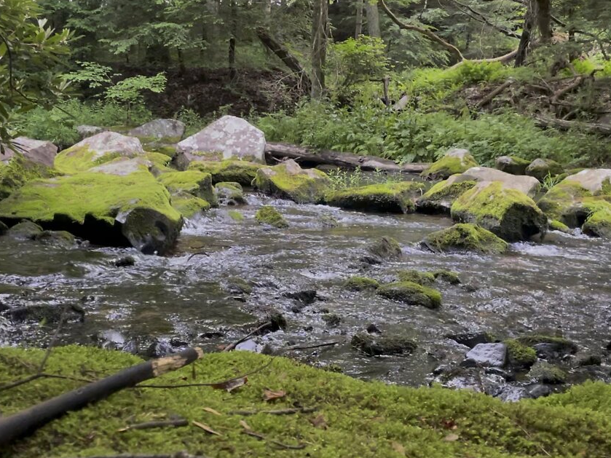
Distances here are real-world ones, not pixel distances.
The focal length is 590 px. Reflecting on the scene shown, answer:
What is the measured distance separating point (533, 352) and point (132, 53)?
2405 centimetres

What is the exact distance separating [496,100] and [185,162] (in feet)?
37.7

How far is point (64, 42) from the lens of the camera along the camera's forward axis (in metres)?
4.36

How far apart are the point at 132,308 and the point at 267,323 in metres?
1.48

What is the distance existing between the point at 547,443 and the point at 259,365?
128cm

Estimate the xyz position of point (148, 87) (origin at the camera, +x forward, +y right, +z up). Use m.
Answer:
(21.41, -5.65, 5.12)

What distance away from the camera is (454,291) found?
6.96 meters

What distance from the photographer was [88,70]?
21747mm

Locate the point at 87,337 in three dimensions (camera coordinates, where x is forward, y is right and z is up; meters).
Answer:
(4.94, -1.81, -0.90)

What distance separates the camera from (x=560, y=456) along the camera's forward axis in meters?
2.18

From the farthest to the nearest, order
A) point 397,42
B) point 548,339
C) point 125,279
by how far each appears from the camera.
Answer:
point 397,42
point 125,279
point 548,339

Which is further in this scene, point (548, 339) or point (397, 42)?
point (397, 42)

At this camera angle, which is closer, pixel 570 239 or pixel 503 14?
pixel 570 239

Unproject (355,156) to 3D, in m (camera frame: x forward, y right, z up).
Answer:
(17.48, 1.48, 2.15)

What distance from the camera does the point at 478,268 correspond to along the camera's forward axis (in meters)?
8.09

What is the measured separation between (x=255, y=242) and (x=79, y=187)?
9.83 feet

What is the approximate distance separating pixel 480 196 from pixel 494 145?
679 cm

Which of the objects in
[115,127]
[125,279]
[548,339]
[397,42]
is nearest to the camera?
[548,339]

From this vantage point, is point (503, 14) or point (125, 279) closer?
point (125, 279)

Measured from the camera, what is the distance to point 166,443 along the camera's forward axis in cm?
187

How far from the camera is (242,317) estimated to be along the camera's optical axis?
18.7 feet

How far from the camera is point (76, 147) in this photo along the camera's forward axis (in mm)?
13475

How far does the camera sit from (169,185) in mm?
11637
